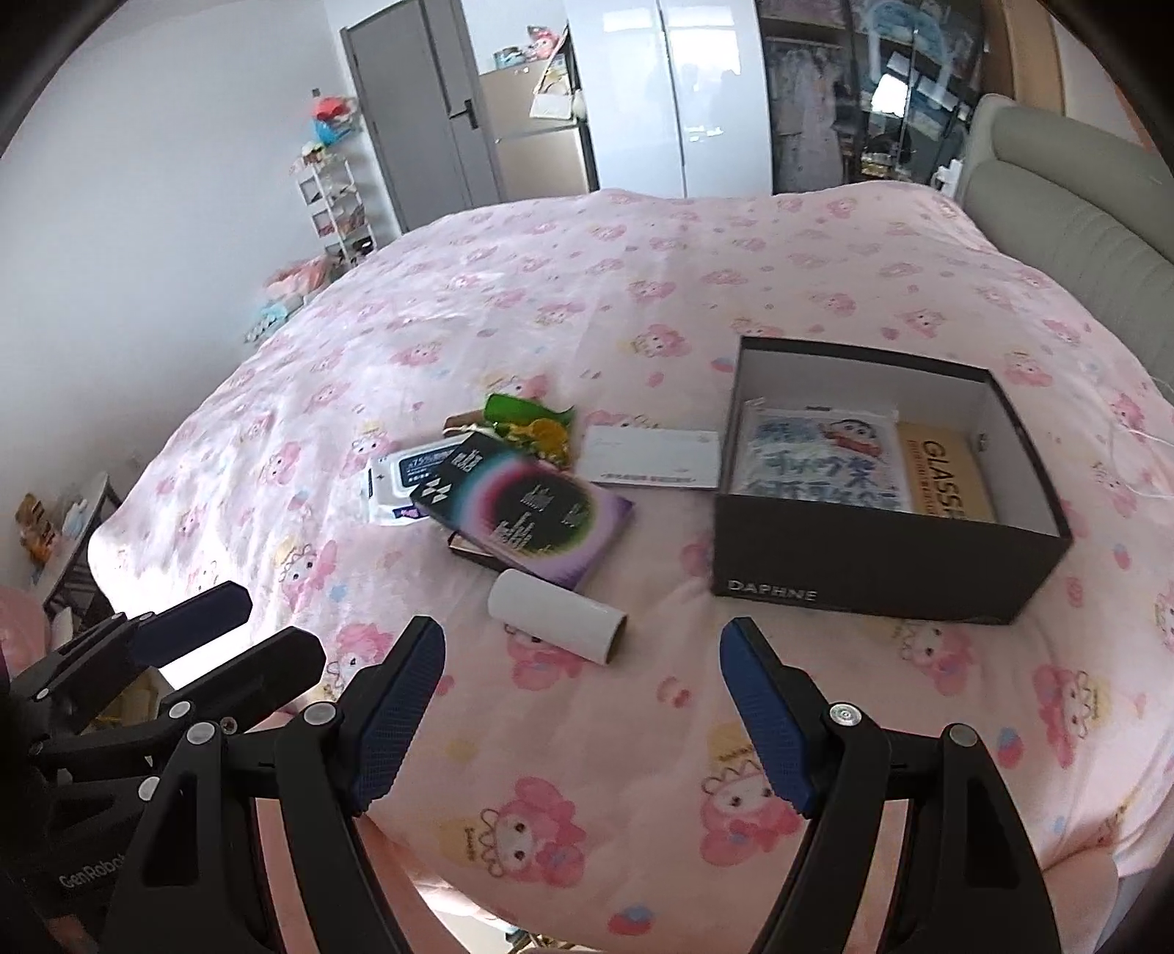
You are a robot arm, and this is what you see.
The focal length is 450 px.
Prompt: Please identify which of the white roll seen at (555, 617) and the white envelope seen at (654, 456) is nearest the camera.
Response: the white roll

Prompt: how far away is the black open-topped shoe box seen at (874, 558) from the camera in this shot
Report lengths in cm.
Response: 26.7 centimeters

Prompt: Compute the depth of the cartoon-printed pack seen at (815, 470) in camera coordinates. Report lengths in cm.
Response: 36.8 centimeters

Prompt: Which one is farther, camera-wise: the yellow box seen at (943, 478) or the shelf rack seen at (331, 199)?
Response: the shelf rack

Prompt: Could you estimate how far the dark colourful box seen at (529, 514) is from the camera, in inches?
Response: 15.3 inches

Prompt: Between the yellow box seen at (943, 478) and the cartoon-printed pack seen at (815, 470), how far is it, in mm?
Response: 152 millimeters

